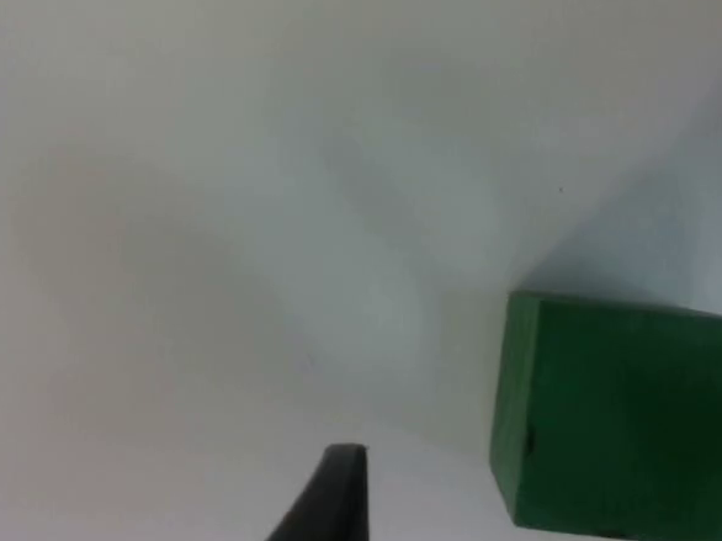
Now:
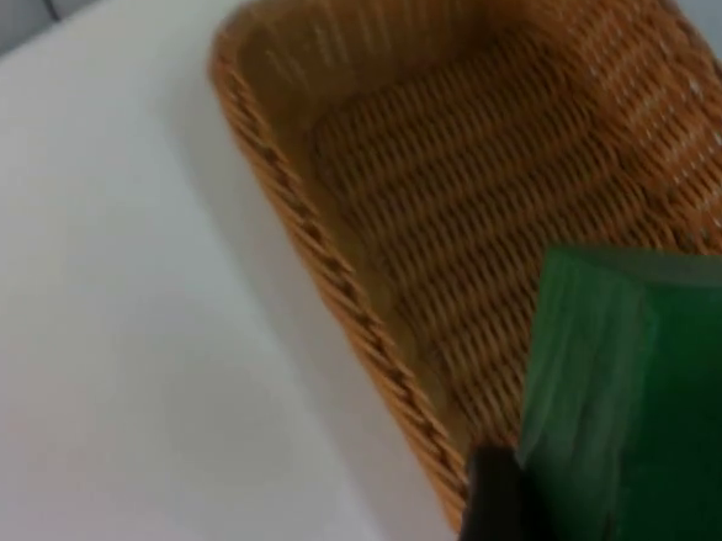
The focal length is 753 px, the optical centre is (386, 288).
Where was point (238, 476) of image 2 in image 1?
[615, 64]
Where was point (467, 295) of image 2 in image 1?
out of view
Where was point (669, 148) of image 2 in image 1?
out of view
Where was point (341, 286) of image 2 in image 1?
out of view
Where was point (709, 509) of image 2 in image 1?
on the gripper
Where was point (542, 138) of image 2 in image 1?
out of view
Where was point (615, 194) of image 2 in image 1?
out of view
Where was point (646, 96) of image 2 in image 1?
out of view
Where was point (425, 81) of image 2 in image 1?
out of view
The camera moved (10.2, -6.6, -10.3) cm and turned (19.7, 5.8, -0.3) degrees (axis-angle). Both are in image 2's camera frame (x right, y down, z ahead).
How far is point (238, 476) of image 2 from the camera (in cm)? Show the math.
Same point in image 1: (615, 64)
Lens distortion: small
Without the rotation = (615, 64) rotated by (-19.7, -5.8, 0.3) degrees = (527, 332)
Disparity in x = 527 − 238 = 289 px
Pixels from centre = 527 − 386 = 141 px
Depth = (focal length × move right − pixels from centre × move ahead) ÷ disparity = (753 × 10.2 − 141 × (-10.3)) ÷ 289 = (7680.6 − (-1452.3)) ÷ 289 = 9132.9 ÷ 289 = 31.6 cm
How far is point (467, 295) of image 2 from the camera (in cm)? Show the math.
Same point in image 1: out of view, so can't triangulate
Estimated depth ≈ 34.0 cm
